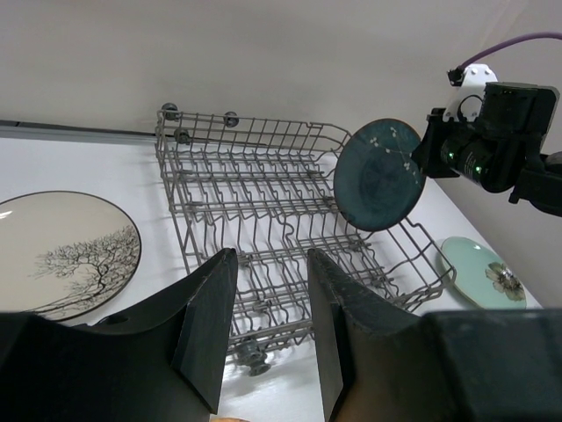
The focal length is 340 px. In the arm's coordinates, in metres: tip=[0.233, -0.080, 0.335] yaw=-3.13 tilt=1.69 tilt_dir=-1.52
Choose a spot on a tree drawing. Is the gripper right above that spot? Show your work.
Tree drawing: at (100, 264)
Spot straight below the gripper: below the image
Gap right in the image ~ -0.152 m
Gap up in the image ~ 0.198 m
Image right, in the arm's axes = (cos(yaw), sin(yaw)) = (cos(-3.13), sin(-3.13)) = (-1.000, -0.012)
Image up, in the arm's axes = (-sin(yaw), cos(yaw)) = (0.012, -1.000)
Move = gap right * image right + gap up * image up = -0.152 * (-1.000, -0.012) + 0.198 * (0.012, -1.000) = (0.154, -0.196) m
Target = tip + move = (0.233, -0.080) + (0.154, -0.196) = (0.387, -0.276) m
Distance to move = sqrt(0.154**2 + (-0.196)**2) = 0.249 m
Lined up (within 0.02 m)? 0.249 >= 0.02, so no
